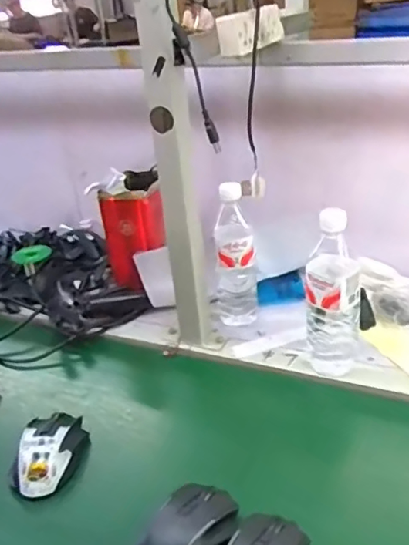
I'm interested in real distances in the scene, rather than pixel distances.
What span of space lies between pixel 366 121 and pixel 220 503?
631 millimetres

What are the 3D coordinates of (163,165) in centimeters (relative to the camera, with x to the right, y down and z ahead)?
(-5.3, -14.0, 71.6)

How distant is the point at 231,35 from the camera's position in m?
0.704

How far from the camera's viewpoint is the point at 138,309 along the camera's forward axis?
94.1 centimetres

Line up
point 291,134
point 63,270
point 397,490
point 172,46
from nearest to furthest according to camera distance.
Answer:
point 172,46
point 397,490
point 291,134
point 63,270

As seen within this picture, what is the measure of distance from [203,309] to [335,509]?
34.9cm

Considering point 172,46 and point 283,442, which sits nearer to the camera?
point 172,46

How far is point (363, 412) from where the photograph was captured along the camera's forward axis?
820 mm

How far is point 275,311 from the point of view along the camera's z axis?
0.893 meters

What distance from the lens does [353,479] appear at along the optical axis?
0.808m

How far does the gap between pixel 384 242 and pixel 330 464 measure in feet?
1.248

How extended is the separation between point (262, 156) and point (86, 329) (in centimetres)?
39.9

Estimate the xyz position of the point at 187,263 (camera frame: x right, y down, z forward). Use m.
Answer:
(-0.023, -0.013, 0.781)

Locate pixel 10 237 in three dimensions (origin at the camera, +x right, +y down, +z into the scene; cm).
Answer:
(-42.4, -7.9, 122.9)

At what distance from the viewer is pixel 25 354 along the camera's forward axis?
2.917 feet

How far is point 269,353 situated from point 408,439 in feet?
0.765

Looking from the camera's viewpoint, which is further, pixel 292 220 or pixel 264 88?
pixel 292 220

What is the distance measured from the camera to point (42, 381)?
2.620ft

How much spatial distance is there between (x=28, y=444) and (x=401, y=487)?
50.9cm

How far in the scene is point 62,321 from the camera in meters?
0.891

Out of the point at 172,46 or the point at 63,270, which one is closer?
the point at 172,46

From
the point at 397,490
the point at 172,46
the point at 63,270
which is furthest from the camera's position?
the point at 63,270

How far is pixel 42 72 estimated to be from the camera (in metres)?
1.517
